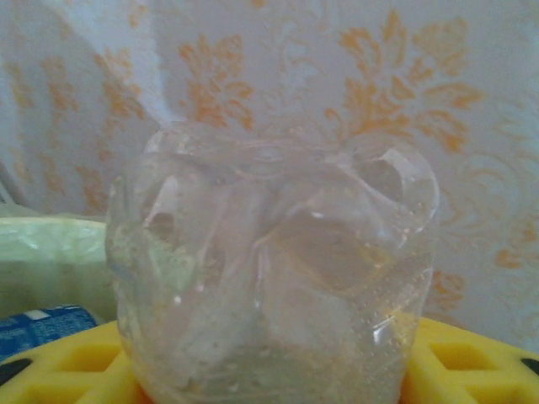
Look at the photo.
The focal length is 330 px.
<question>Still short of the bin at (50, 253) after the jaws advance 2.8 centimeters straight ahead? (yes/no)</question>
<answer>Yes</answer>
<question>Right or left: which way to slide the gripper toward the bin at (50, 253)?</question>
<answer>left</answer>
